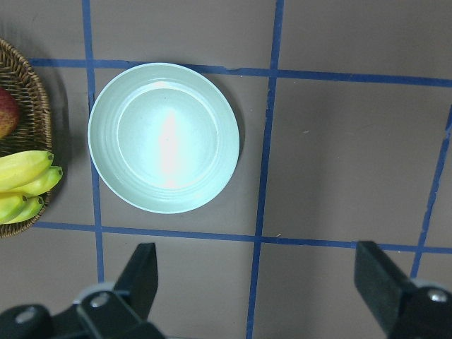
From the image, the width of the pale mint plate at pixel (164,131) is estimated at 19.7cm.
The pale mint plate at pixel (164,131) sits 44.7cm from the camera.
